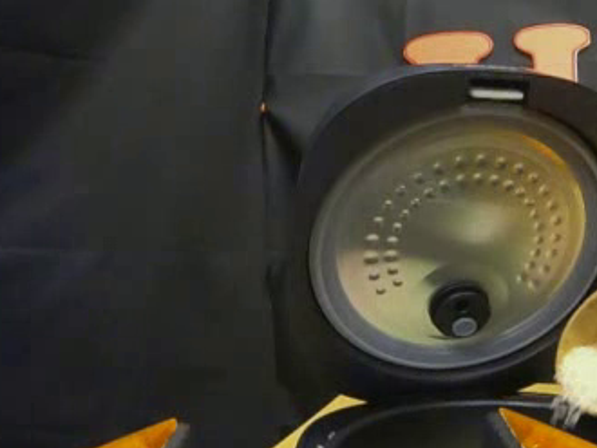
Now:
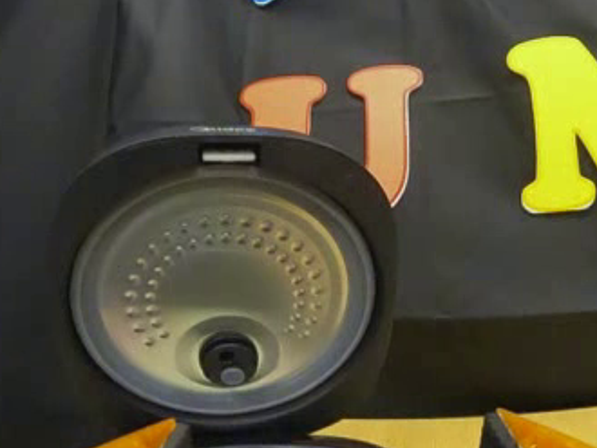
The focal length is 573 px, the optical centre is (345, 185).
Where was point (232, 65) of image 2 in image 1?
[393, 20]
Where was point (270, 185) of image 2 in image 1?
[531, 125]
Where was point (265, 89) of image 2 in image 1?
[429, 44]
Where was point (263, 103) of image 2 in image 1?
[428, 58]
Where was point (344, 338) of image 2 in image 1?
[571, 290]
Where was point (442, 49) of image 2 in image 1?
out of view
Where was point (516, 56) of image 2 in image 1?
out of view
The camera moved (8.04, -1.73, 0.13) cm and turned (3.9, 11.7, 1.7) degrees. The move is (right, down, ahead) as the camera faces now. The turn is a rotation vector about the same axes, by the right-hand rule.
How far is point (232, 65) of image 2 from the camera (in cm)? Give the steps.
In image 1: (393, 20)
Lens distortion: too large to triangulate
Estimated depth ≈ 99.6 cm
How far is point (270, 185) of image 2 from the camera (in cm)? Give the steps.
In image 1: (531, 125)
Lens distortion: too large to triangulate
Estimated depth ≈ 31.8 cm
